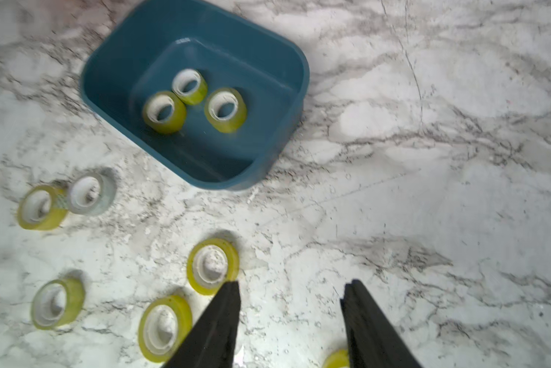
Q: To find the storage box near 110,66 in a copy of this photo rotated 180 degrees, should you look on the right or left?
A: right
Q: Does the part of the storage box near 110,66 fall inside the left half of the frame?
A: yes
